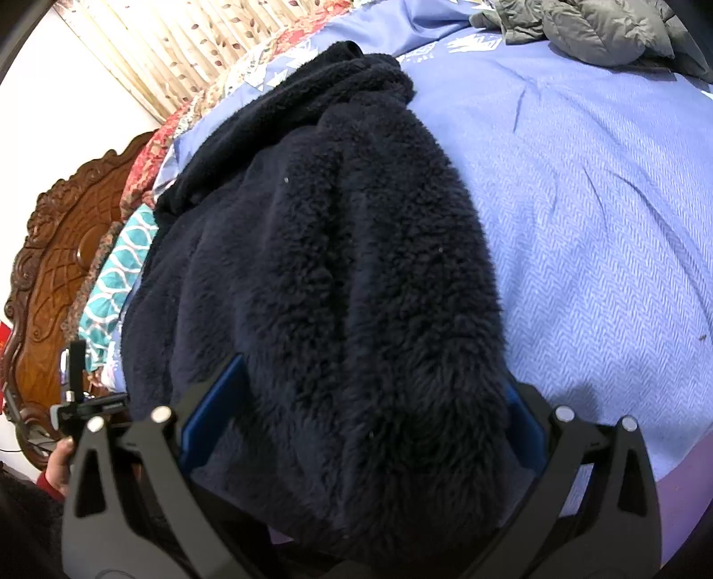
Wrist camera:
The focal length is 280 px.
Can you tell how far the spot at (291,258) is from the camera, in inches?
3.9
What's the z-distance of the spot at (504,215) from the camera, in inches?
4.2
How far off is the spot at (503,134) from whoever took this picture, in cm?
12.9
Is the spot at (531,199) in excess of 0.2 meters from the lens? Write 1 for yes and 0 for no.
0
